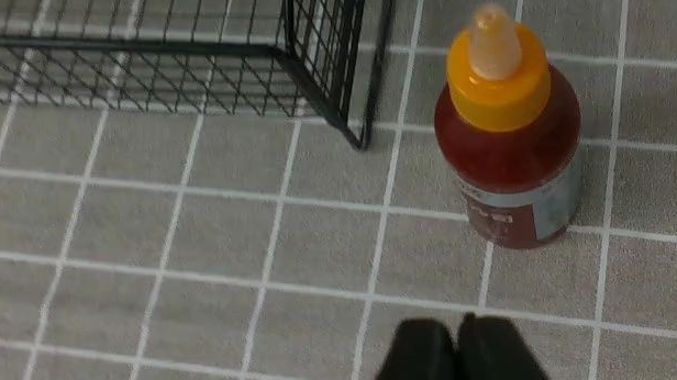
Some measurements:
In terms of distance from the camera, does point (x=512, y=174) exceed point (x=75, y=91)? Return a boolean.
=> False
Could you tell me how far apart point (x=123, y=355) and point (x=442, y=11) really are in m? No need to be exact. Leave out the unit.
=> 0.21
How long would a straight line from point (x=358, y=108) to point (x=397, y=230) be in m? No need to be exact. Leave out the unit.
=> 0.06
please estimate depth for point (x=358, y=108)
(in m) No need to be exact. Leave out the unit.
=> 0.47
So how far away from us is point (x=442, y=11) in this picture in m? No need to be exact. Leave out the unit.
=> 0.47
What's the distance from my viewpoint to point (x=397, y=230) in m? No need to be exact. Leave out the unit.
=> 0.44
